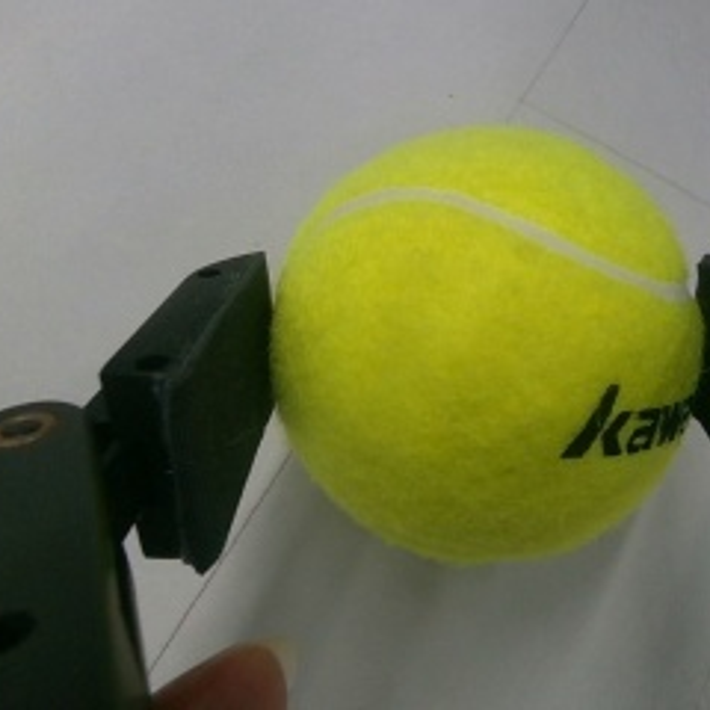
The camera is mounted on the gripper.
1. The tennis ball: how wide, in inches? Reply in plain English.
2.2 inches
